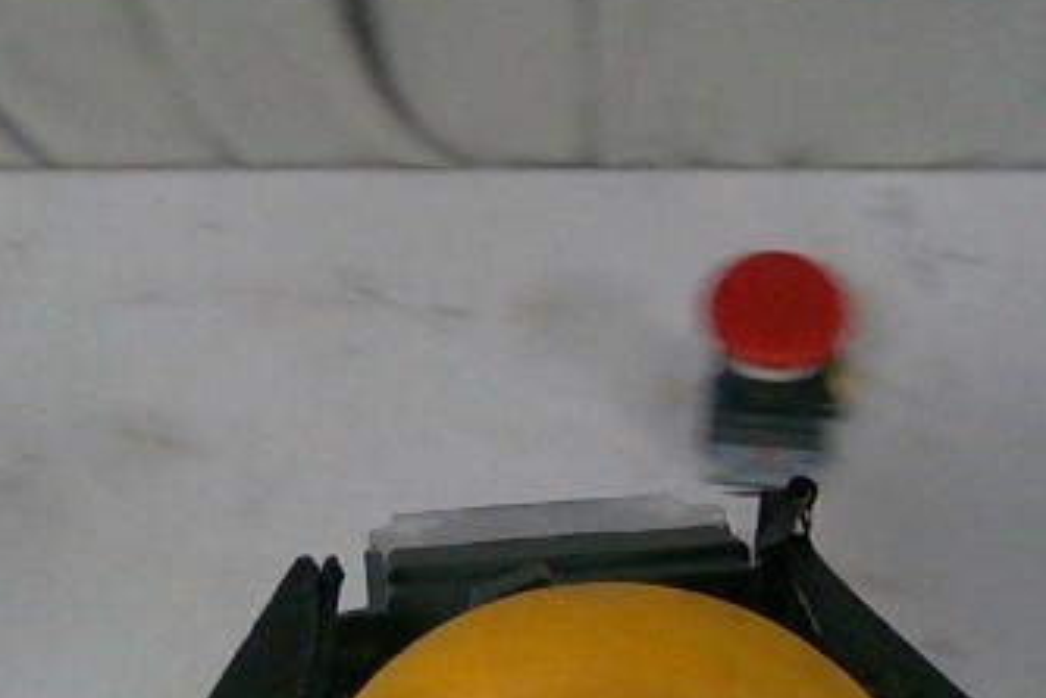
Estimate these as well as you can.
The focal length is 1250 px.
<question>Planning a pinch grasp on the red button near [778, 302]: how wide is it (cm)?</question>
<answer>3.5 cm</answer>
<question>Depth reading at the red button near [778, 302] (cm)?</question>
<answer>32.4 cm</answer>
